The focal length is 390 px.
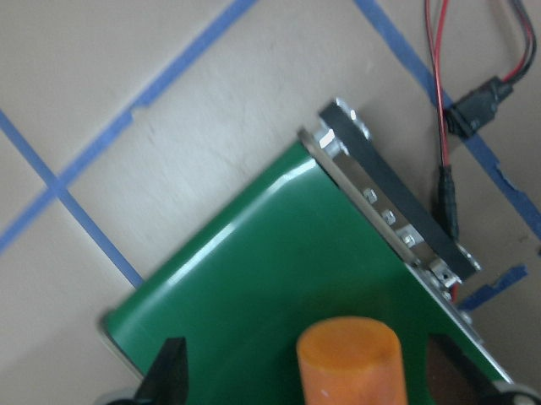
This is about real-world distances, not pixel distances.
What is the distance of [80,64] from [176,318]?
0.185 meters

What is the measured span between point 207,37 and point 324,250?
158 millimetres

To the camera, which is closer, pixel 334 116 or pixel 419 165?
pixel 334 116

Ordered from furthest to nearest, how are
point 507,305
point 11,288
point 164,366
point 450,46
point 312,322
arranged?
point 11,288
point 507,305
point 450,46
point 312,322
point 164,366

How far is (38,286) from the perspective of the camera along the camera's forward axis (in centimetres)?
30.2

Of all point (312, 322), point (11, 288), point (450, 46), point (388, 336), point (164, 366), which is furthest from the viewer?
point (11, 288)

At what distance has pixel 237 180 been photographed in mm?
265

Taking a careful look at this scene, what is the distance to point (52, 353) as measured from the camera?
0.312m

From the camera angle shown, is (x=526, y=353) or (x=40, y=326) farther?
(x=40, y=326)

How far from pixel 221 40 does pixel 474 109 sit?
0.522 ft

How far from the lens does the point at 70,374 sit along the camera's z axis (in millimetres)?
313

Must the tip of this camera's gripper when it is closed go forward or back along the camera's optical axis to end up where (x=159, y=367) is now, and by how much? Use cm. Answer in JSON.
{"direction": "back", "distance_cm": 3.7}

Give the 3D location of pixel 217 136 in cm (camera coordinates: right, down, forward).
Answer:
(-3.7, -4.5, 26.2)

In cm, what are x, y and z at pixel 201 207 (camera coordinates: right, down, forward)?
(-4.9, 0.2, 27.2)

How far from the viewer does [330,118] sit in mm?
183

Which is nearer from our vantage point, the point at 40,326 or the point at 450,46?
the point at 450,46

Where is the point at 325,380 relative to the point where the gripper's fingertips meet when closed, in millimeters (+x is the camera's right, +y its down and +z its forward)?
(10, 18, 6)

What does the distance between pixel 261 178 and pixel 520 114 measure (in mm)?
165

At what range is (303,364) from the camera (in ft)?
0.577

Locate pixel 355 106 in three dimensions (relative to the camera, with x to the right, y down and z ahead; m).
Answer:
(0.052, -0.061, 0.247)

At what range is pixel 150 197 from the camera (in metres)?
0.276

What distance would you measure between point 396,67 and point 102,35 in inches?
7.58

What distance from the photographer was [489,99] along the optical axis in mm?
225

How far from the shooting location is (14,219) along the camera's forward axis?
295 millimetres

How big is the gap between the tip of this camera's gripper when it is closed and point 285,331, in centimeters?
4.3

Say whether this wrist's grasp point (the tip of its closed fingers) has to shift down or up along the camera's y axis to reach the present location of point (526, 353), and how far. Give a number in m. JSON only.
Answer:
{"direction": "down", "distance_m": 0.042}

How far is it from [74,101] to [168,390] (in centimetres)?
22.5
